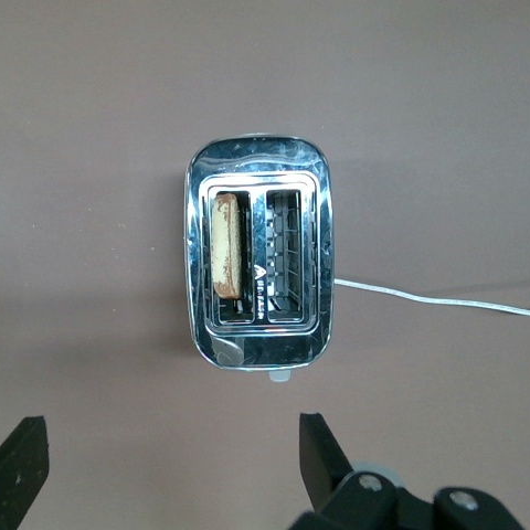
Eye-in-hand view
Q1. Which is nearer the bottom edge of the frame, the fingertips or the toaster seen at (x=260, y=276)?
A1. the fingertips

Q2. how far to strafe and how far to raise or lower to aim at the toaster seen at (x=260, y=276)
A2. 2.9 inches right / 0.6 inches up

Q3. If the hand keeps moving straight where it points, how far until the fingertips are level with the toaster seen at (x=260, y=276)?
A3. 11.3 inches

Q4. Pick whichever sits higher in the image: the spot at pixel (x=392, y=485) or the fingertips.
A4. the fingertips

